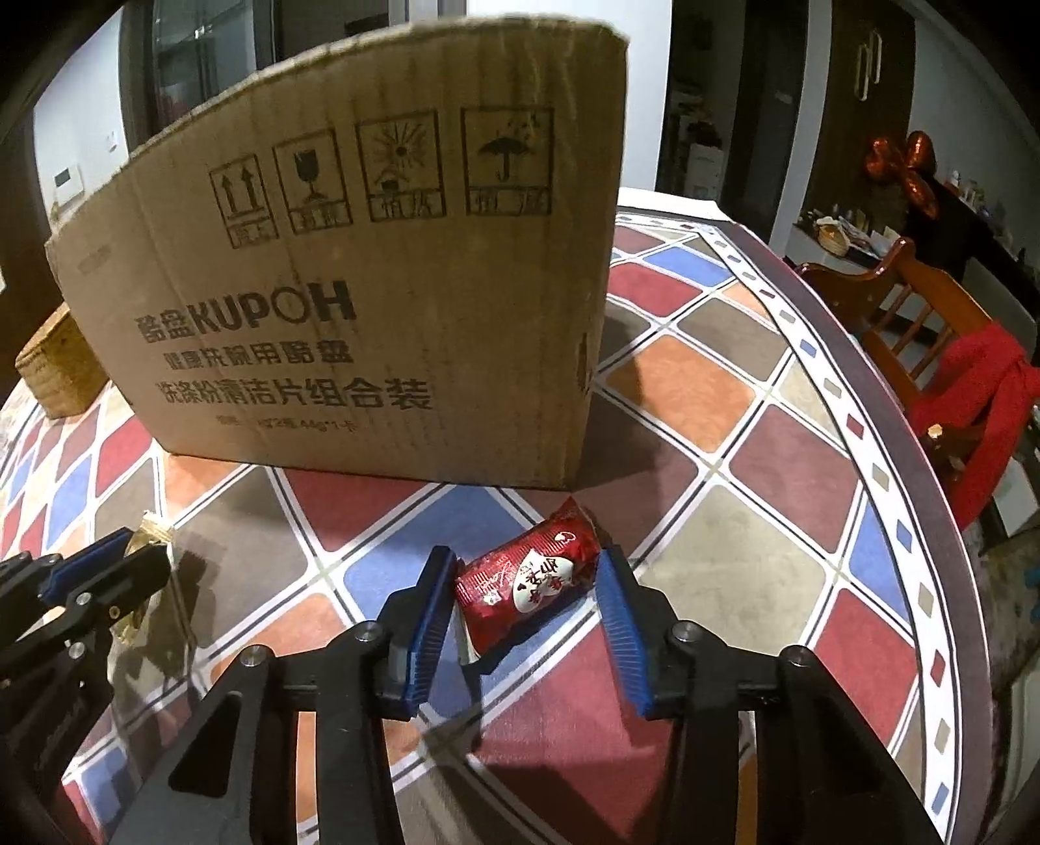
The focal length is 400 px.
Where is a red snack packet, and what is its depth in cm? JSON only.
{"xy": [511, 582], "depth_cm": 11.0}
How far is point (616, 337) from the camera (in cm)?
23.4
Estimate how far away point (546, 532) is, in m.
0.12
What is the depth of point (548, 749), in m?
0.10
